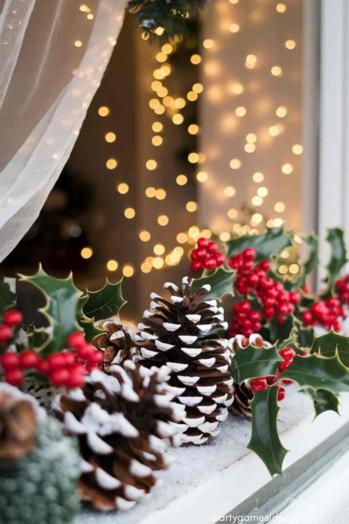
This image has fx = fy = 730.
**Question:** What does the pinecone @ <189, 355> measure across? Tell me briefly.
**Answer:** 5.0 centimetres, roughly.

**Question:** How much does the pinecone @ <189, 355> measure along its longest side? Tell me briefly.
**Answer:** Roughly 8.4 centimetres at its longest.

**Question:** Between the pinecone @ <189, 355> and the berry cluster @ <263, 286>, how far is it? Tell me briefly.
**Answer:** Close to 13.1 centimetres.

